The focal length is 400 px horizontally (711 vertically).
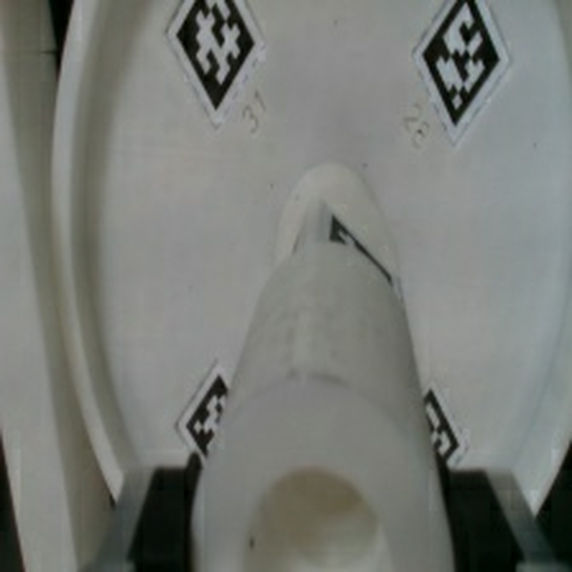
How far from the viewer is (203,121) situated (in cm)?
15.4

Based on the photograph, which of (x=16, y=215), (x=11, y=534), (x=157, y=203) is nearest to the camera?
(x=16, y=215)

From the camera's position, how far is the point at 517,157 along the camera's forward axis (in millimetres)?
157

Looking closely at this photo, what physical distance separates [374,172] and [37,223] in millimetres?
123

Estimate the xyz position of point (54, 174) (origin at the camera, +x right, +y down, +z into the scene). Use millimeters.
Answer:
(-84, -21, 144)

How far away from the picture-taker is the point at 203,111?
0.503ft

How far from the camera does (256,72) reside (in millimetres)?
151

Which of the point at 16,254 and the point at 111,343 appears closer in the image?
the point at 16,254

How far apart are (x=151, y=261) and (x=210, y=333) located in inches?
1.12

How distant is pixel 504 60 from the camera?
0.495 ft

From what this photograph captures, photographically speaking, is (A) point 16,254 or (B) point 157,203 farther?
(B) point 157,203

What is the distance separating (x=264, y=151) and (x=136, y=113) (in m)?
0.049

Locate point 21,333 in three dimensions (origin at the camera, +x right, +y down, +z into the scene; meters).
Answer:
(-0.094, 0.010, 0.142)

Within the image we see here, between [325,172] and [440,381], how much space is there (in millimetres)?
71

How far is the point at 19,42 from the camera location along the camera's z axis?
13.7cm

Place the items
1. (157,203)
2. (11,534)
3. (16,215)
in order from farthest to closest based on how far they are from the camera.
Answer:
(11,534) → (157,203) → (16,215)

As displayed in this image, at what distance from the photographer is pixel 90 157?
6.00 inches

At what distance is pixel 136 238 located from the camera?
0.527 feet

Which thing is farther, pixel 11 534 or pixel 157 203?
pixel 11 534

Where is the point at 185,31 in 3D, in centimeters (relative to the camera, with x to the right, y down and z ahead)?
(-3.8, -5.1, 14.8)

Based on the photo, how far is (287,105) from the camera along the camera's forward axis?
15.3 centimetres

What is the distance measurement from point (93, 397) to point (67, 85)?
67 mm
